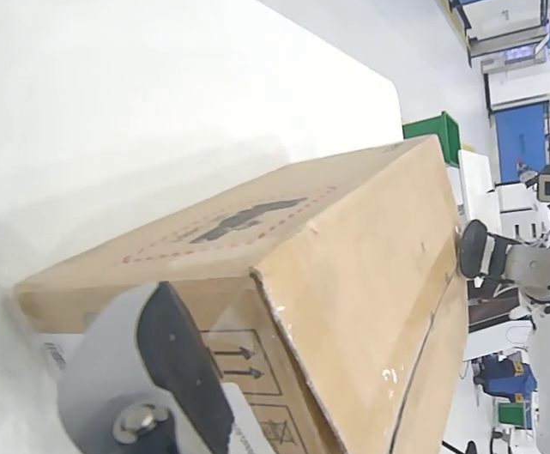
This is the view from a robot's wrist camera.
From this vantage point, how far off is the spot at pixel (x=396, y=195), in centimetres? 27.0 cm
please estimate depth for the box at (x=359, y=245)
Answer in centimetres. 21.1 cm
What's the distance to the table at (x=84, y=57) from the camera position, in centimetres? 30.2 cm
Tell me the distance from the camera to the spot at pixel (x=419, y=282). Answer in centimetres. 27.8 cm
